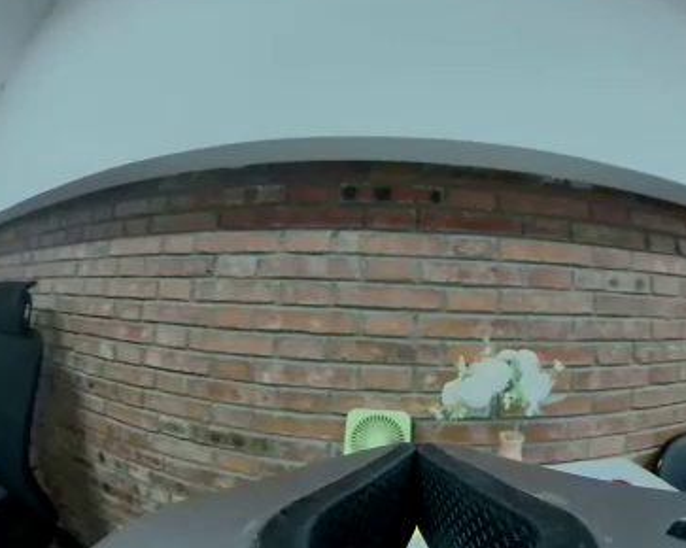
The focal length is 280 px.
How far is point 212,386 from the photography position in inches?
25.83

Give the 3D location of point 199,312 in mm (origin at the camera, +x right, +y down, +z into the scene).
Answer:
(-355, 89, 693)

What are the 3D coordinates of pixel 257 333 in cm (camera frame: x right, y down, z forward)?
(-19.6, 13.2, 65.0)

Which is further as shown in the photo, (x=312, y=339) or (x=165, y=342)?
(x=165, y=342)

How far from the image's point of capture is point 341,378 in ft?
1.941

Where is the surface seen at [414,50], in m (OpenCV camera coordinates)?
(0.127, -0.479, 0.520)

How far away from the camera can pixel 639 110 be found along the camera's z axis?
39.3 centimetres

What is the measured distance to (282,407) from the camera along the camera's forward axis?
0.610m

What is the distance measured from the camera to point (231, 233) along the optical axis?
2.314ft

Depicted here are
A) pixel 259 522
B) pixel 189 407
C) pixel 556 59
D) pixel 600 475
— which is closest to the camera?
pixel 259 522

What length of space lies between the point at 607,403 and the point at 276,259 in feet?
2.793

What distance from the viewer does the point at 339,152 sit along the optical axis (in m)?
0.584

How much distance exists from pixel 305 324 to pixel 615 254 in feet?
2.473

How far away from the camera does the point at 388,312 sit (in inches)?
23.36

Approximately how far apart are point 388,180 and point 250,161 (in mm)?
318

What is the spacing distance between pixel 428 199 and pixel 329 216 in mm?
223

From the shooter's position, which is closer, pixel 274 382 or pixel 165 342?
pixel 274 382

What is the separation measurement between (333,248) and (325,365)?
25.6cm

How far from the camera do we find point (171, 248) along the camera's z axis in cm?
74.3

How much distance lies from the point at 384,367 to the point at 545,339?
36.0 cm

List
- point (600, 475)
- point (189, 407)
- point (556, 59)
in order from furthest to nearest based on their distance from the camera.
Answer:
point (189, 407) > point (556, 59) > point (600, 475)

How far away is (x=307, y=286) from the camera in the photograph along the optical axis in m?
0.641

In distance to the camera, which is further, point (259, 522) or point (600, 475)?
point (600, 475)
